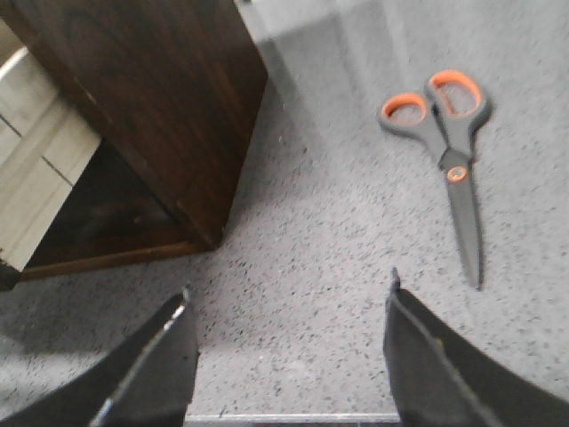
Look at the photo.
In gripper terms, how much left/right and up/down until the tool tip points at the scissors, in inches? right: 4.5, up: 0.5
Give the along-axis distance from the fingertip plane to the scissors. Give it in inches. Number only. 8.2
